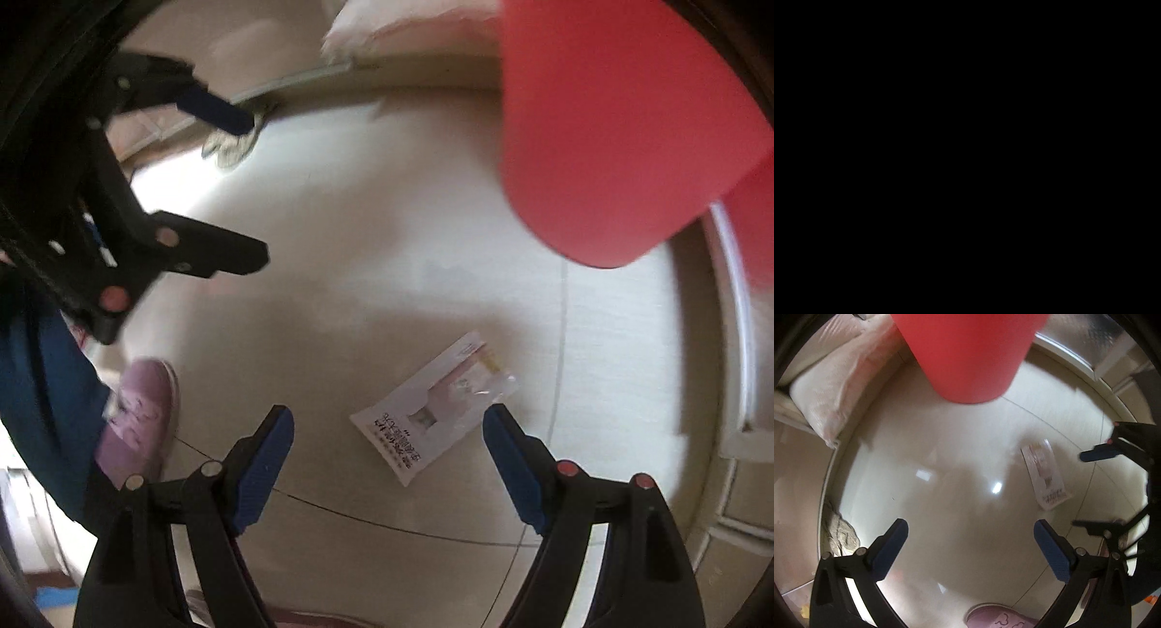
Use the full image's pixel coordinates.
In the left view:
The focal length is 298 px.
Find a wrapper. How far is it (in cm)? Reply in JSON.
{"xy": [433, 410], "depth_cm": 19.4}
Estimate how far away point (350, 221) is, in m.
0.240
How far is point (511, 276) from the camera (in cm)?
20.4
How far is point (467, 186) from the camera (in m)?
0.223
